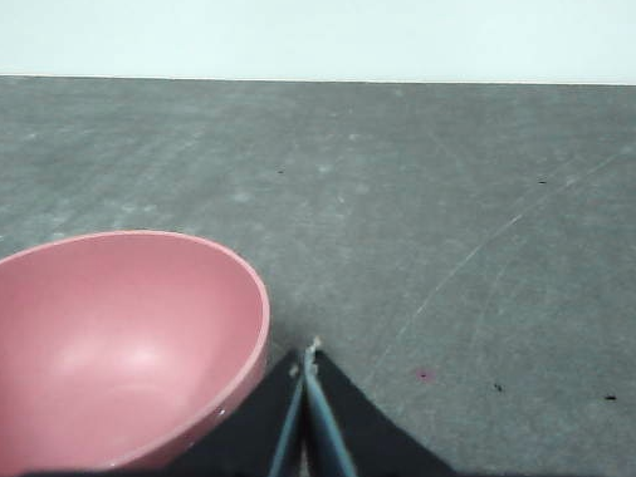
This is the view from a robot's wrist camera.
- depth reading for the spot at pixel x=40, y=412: 25.7 centimeters
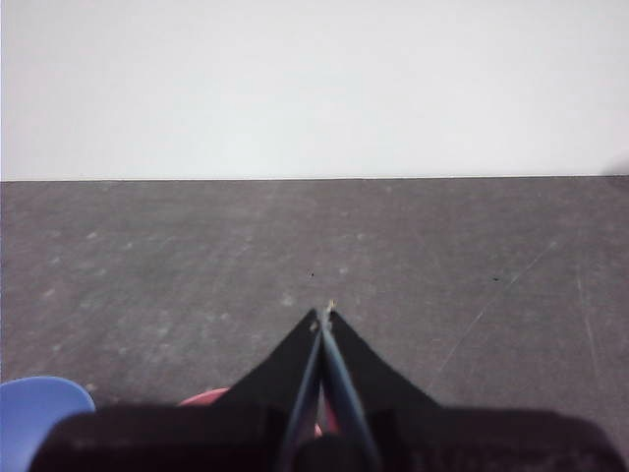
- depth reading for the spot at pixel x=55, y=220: 74.5 centimeters
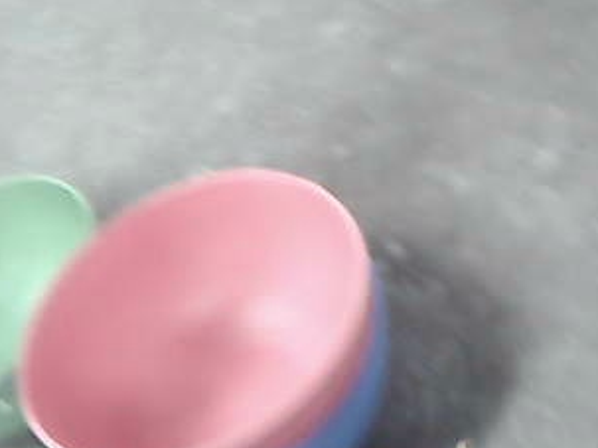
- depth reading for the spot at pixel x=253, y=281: 40.6 centimeters
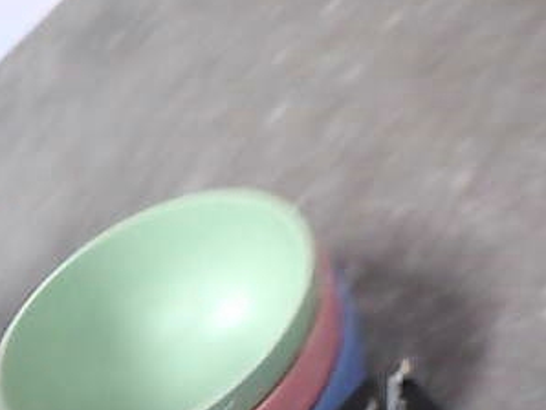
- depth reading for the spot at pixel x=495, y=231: 45.4 centimeters
